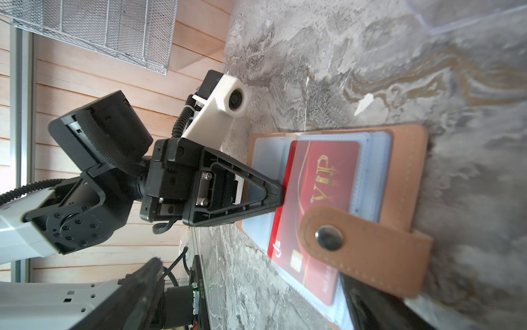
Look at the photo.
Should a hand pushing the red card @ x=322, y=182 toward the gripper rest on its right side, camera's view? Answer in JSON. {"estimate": "yes"}
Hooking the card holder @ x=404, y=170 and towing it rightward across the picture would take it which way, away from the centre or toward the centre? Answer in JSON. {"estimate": "away from the centre"}
